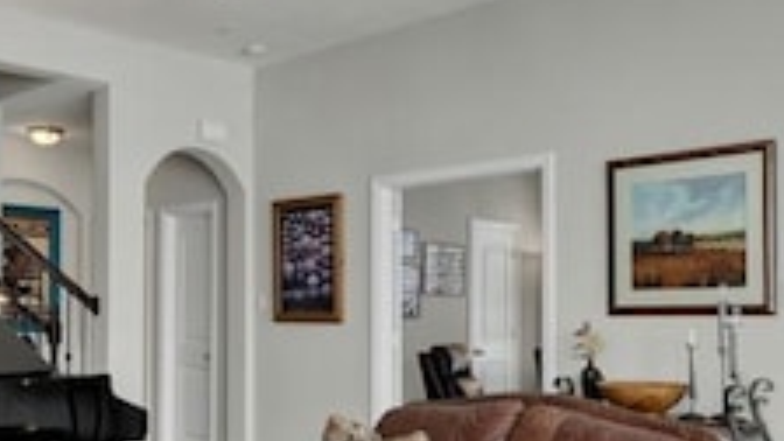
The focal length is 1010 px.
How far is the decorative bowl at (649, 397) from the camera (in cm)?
443.4
